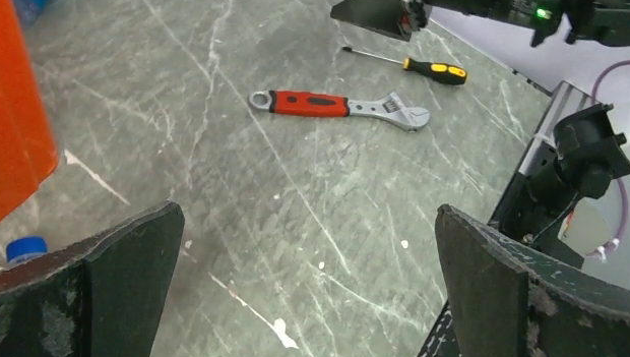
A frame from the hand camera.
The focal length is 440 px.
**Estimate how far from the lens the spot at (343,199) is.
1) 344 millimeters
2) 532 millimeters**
2

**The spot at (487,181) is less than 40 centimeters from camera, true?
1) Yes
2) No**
2

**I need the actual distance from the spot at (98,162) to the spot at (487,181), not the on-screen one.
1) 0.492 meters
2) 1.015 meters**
1

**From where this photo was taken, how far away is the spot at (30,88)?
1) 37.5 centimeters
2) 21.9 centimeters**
1

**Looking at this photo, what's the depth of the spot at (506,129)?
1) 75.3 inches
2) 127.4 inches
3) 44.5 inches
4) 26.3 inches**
4

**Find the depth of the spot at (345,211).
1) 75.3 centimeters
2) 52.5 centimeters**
2

